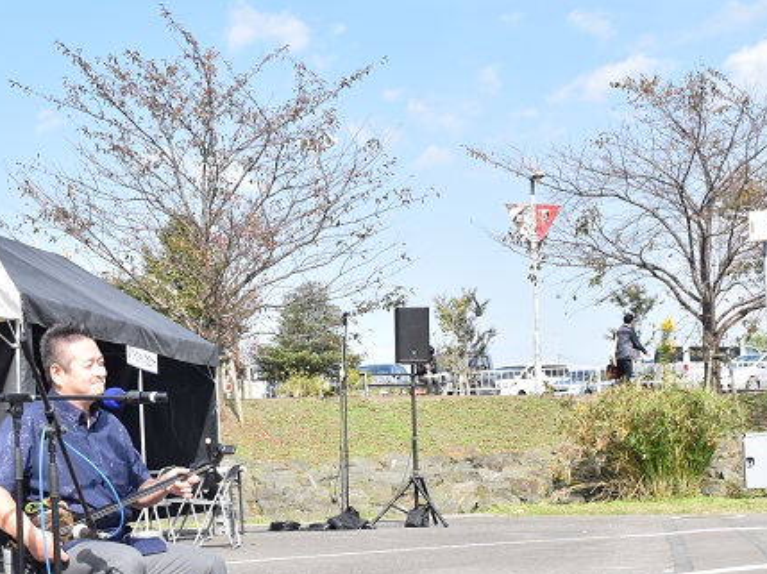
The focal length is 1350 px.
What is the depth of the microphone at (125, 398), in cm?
471.9
